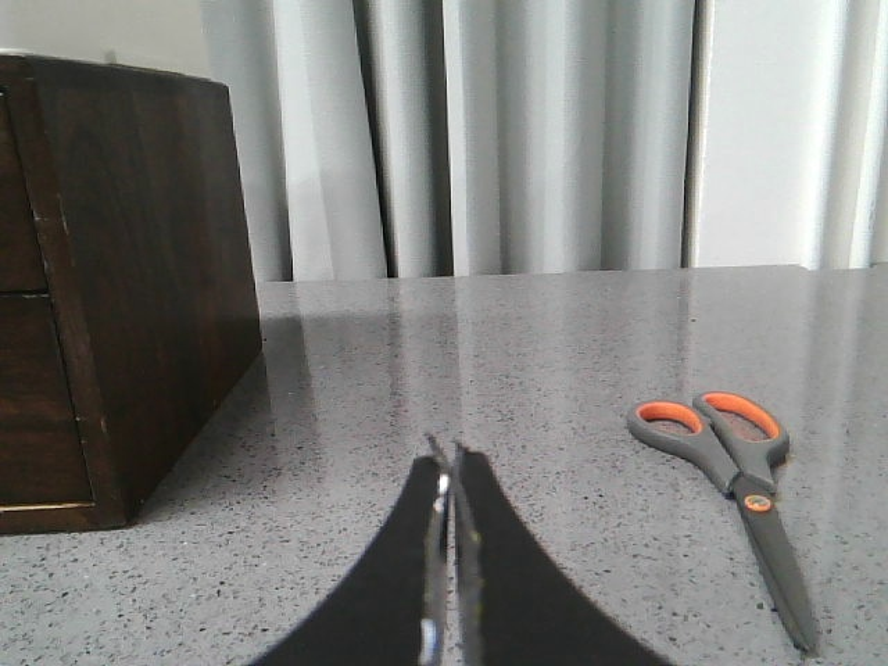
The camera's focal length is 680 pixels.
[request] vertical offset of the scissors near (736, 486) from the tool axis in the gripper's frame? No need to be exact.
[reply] Down 11 cm.
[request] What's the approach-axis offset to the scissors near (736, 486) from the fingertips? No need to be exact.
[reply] 17 cm.
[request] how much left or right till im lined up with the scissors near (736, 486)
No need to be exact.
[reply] Right 13 cm.
